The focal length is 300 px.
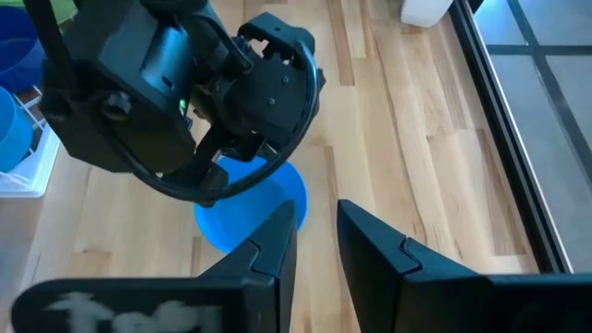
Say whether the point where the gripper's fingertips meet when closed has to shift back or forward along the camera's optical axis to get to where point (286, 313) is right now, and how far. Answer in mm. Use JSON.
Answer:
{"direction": "back", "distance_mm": 34}

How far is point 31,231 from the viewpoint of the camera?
33.9 centimetres

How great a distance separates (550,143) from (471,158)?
1.452 metres

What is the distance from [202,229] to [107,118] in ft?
0.703

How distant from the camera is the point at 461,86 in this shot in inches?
17.73

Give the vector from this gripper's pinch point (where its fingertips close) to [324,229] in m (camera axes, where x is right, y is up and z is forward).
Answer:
(0.025, -0.058, 0.248)

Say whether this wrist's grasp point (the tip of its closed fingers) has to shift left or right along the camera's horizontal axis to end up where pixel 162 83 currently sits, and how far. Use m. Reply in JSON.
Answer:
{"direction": "left", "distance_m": 0.071}

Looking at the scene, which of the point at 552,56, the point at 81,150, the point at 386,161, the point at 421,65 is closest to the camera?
the point at 81,150

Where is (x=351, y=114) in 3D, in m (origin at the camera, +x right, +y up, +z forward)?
(0.080, 0.071, 0.421)

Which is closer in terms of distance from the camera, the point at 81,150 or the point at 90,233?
the point at 81,150

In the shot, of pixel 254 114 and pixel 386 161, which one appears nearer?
pixel 254 114

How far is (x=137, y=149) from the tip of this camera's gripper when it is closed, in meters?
0.102

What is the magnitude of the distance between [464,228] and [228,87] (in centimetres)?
32.6

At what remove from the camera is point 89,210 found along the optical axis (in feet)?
1.153

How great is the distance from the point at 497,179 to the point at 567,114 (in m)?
1.622

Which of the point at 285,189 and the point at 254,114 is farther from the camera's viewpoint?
the point at 285,189

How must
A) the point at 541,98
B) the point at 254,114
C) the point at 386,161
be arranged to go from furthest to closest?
1. the point at 541,98
2. the point at 386,161
3. the point at 254,114

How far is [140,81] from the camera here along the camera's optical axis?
0.128 metres

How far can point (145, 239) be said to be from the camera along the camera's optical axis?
1.123ft

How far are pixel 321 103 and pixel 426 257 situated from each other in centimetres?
37.6

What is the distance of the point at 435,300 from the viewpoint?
0.158ft

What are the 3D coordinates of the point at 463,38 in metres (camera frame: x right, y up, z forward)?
(0.270, 0.201, 0.475)

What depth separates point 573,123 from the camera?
1506 mm

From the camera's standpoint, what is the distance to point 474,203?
14.90 inches

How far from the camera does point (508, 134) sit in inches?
15.82

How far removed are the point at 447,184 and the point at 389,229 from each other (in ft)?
1.154

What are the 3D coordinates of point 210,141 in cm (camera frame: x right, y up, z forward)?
(-6.7, 1.8, 24.1)
